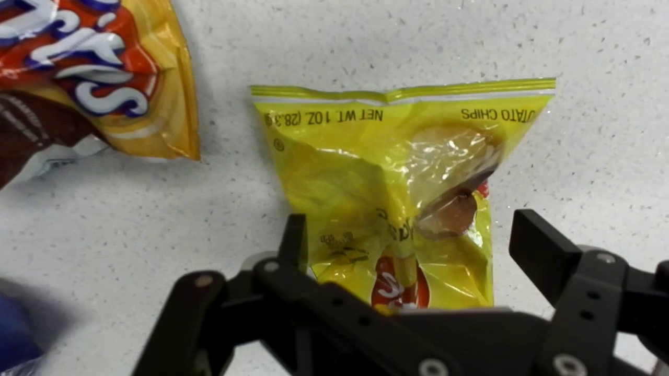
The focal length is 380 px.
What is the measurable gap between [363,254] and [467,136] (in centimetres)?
7.5

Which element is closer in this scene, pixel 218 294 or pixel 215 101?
pixel 218 294

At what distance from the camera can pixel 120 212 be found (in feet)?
0.69

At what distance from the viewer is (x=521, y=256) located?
0.15 meters

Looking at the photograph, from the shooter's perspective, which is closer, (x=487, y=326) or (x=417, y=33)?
(x=487, y=326)

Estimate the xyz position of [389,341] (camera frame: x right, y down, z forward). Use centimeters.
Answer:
(1.1, 3.1, 7.7)

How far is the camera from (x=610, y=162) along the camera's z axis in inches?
8.01

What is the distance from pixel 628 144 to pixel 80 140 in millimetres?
266

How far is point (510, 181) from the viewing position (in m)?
0.21

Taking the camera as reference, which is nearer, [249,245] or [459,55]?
[459,55]

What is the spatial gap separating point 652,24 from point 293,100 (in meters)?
0.17

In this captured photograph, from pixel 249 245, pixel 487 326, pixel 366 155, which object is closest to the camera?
pixel 487 326

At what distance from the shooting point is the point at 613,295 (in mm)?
93

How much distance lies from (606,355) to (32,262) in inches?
10.73

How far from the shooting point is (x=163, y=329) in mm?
90

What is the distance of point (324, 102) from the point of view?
173 mm

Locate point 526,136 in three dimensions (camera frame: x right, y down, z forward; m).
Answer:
(0.097, -0.026, 0.196)

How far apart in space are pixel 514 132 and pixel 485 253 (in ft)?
0.20

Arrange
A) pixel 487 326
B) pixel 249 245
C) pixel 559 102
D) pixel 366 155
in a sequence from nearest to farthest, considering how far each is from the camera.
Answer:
1. pixel 487 326
2. pixel 366 155
3. pixel 559 102
4. pixel 249 245

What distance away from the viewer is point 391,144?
6.57 inches

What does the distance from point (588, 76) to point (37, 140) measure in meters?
0.25

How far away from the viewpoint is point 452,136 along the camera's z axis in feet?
0.55

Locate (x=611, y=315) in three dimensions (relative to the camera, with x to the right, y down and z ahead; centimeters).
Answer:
(6.2, 2.9, 8.7)
